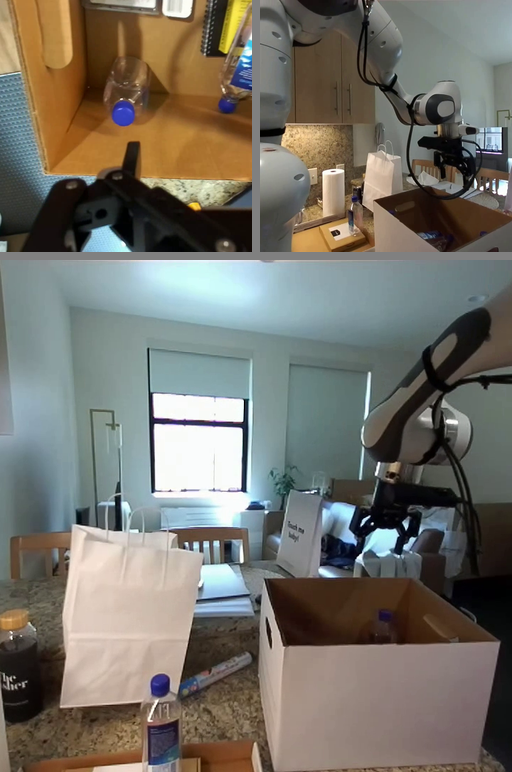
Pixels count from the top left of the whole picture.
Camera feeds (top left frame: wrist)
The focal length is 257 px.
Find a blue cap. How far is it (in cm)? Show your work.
Pixel: (123, 114)
Edges: (123, 100), (123, 126)
Apparent size = 126 − 100 = 26 px
True size ≈ 3.4 cm
Distance from the camera = focal length × true size / apparent size = 257 × 3.4 / 26 = 33.6 cm
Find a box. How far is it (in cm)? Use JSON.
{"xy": [176, 153], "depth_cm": 32.8}
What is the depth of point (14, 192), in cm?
185.1
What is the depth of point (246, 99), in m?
0.508
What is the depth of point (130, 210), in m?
0.097
